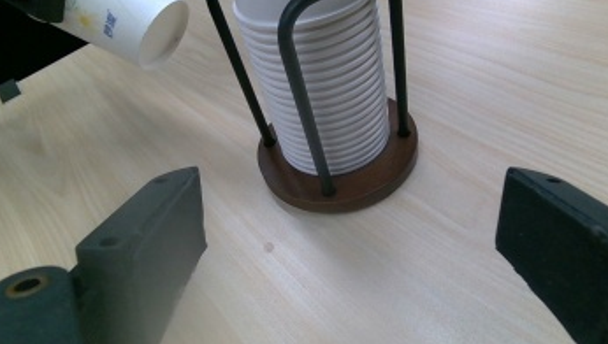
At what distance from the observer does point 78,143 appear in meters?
0.339

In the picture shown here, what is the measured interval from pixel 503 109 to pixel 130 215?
250 millimetres

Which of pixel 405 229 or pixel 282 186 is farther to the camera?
pixel 282 186

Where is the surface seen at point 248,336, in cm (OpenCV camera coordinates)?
(-2.7, 8.2, 19.3)

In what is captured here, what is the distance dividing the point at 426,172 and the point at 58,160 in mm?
299

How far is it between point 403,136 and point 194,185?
176mm

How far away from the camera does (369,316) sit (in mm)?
186

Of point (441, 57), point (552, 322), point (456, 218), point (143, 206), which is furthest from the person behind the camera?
point (441, 57)

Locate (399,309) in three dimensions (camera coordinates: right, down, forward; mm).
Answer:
(46, 66, 184)

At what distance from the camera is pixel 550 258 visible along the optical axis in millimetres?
78

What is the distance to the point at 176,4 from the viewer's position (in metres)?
0.239

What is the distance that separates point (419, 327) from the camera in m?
0.177

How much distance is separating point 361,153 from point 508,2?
9.28 inches

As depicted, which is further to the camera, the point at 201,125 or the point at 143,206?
the point at 201,125

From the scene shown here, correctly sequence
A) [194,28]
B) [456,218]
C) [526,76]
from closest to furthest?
[456,218] → [526,76] → [194,28]

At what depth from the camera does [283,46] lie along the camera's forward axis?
150 mm

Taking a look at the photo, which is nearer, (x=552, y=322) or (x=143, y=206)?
(x=143, y=206)

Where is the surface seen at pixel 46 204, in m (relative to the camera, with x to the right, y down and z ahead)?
(-0.195, 0.025, 0.295)

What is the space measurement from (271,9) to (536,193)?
0.419 ft

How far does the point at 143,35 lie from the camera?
226mm

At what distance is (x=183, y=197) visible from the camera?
84 mm

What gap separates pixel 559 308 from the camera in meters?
0.077

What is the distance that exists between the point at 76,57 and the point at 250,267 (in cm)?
39.3
